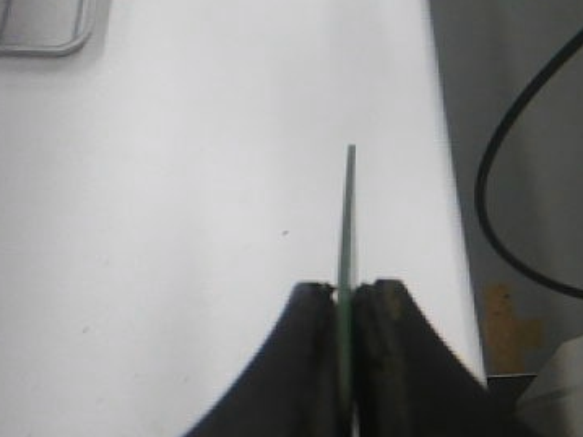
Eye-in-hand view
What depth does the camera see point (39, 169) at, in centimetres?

Roughly 37.9 cm from the viewpoint.

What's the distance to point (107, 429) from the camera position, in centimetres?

Somewhere near 32.3 cm.

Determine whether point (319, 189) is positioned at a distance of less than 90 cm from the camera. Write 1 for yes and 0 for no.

1

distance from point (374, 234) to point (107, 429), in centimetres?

Just about 13.9 cm.

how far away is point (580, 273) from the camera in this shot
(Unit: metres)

It's roughly 1.226 m from the lens.

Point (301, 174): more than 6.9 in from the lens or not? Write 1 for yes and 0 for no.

1

